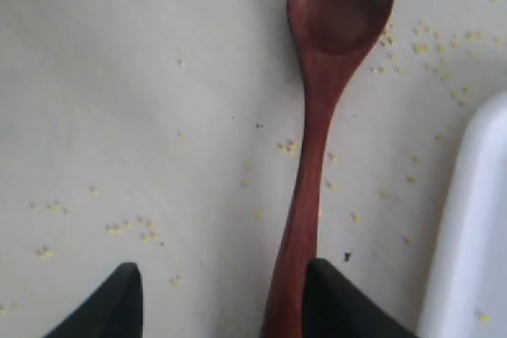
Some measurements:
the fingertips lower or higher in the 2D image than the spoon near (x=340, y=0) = Lower
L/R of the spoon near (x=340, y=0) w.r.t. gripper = Right
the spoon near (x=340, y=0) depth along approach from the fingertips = 0.089 m
